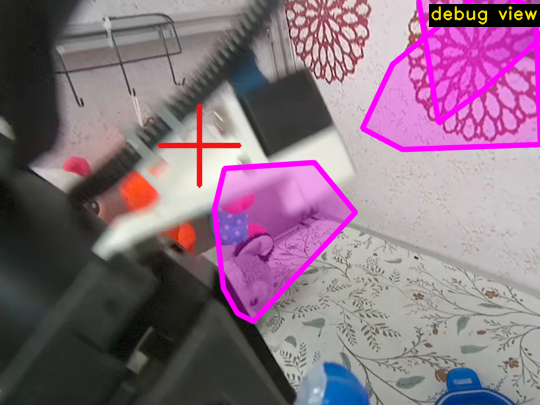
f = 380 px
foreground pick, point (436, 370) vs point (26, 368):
point (26, 368)
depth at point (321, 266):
61.9cm
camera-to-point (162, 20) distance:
61.6cm
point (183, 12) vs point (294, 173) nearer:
point (294, 173)
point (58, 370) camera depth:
9.6cm
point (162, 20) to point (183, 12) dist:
3.6cm
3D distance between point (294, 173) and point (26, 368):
8.7cm
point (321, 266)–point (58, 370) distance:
54.4cm
